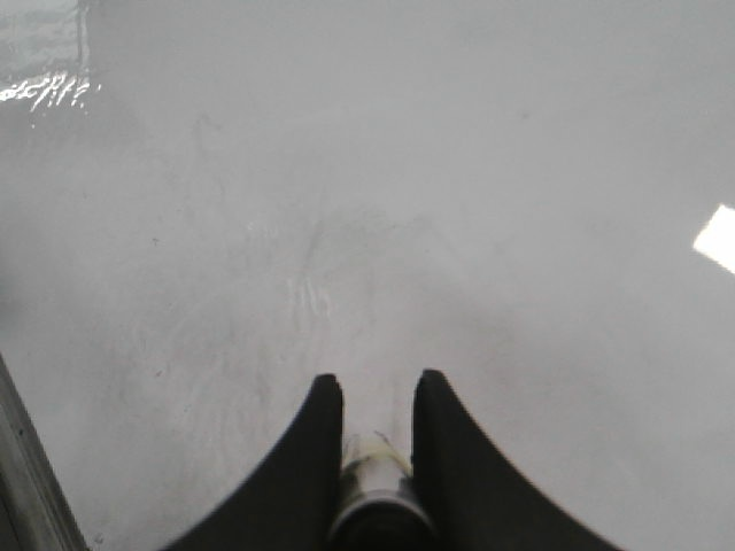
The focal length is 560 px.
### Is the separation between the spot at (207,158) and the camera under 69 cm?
yes

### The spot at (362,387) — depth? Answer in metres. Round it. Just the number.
0.21

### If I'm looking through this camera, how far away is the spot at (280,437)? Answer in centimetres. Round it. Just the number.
22

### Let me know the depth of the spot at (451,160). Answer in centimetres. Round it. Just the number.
23

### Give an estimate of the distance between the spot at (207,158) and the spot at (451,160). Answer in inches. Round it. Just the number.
5

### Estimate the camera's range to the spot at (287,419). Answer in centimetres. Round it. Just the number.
22

